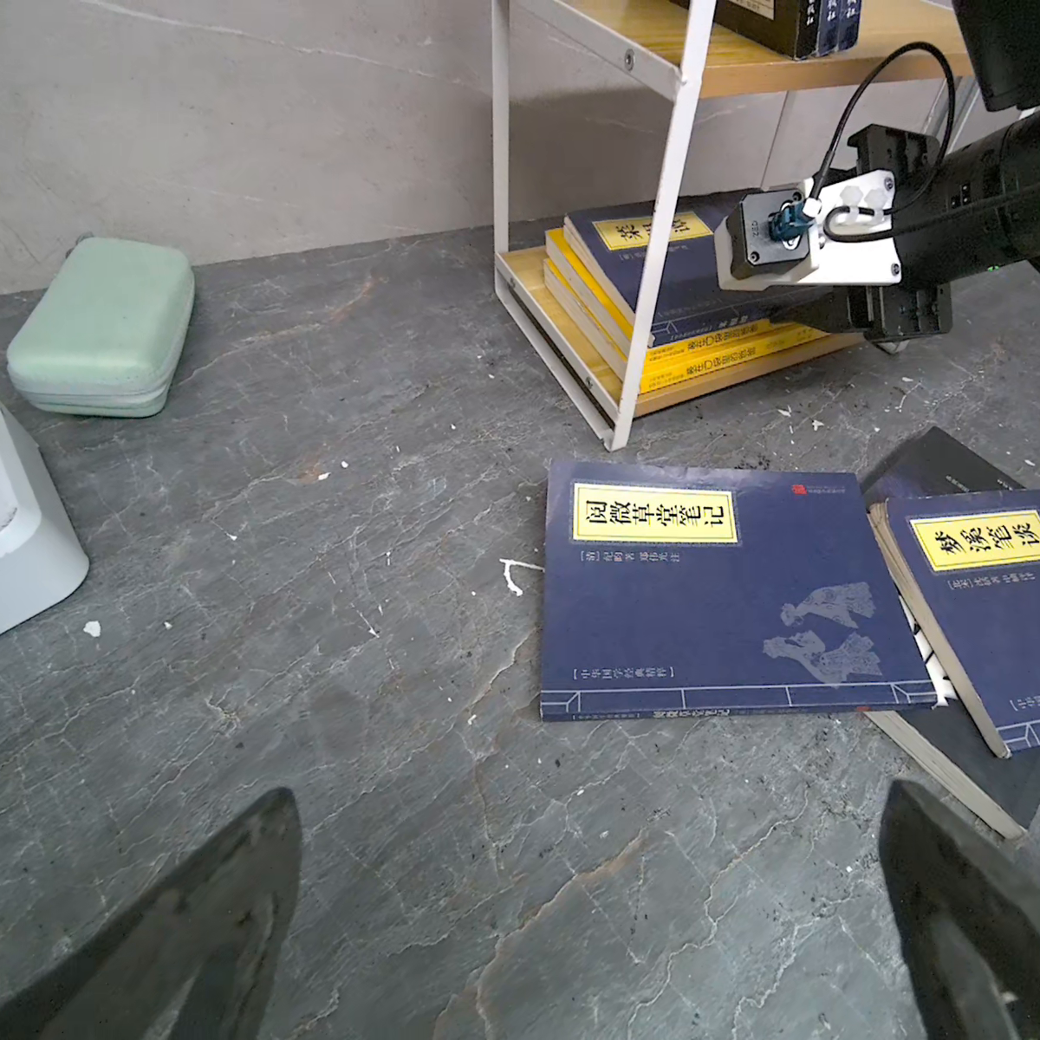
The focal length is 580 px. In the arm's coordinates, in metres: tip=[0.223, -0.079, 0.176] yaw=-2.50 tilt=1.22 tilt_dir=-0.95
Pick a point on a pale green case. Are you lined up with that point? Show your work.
Pale green case: at (100, 341)
Going straight down, the gripper lands at: (563, 976)
Error right in the image ≈ -0.291 m
Error up in the image ≈ 0.282 m
Image right, in the arm's axes = (cos(yaw), sin(yaw)) = (cos(-2.50), sin(-2.50)) = (-0.801, -0.598)
Image up, in the arm's axes = (-sin(yaw), cos(yaw)) = (0.598, -0.801)
Move = error right * image right + error up * image up = -0.291 * (-0.801, -0.598) + 0.282 * (0.598, -0.801) = (0.402, -0.052) m
Goal = tip + move = (0.223, -0.079) + (0.402, -0.052) = (0.625, -0.131) m
Length of the move = sqrt(0.402^2 + (-0.052)^2) = 0.405 m
Lined up (within 0.02 m)? 0.405 >= 0.02, so no
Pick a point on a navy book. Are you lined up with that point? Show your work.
Navy book: at (718, 601)
Going straight down, the gripper lands at: (563, 976)
Error right in the image ≈ 0.079 m
Error up in the image ≈ 0.149 m
Image right, in the arm's axes = (cos(yaw), sin(yaw)) = (cos(-2.50), sin(-2.50)) = (-0.801, -0.598)
Image up, in the arm's axes = (-sin(yaw), cos(yaw)) = (0.598, -0.801)
Move = error right * image right + error up * image up = 0.079 * (-0.801, -0.598) + 0.149 * (0.598, -0.801) = (0.026, -0.167) m
Goal = tip + move = (0.223, -0.079) + (0.026, -0.167) = (0.249, -0.246) m
Length of the move = sqrt(0.026^2 + (-0.167)^2) = 0.169 m
Lined up (within 0.02 m)? 0.169 >= 0.02, so no
